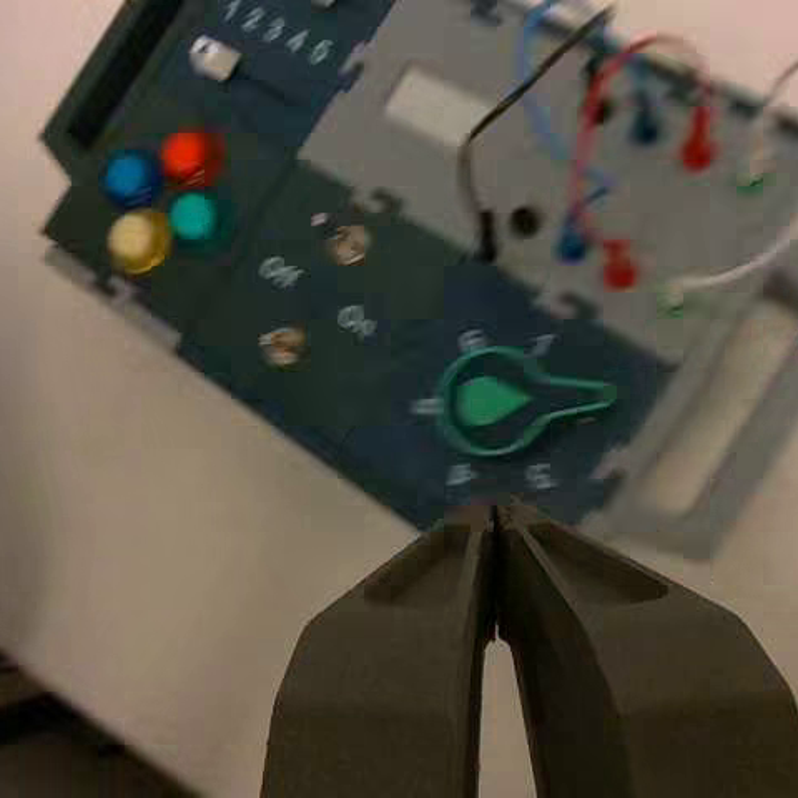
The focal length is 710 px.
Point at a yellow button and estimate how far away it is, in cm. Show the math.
Location: (142, 236)
Endpoints: (108, 250), (169, 234)
Size in pixels = √((169 − 108)² + (250 − 234)²) = 63 px
Real size ≈ 3.2 cm
Depth = focal length × real size / size in pixels = 710 × 3.2 / 63 = 36.1 cm
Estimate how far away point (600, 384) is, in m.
0.28
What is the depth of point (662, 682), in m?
0.07
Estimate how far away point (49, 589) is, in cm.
42.8
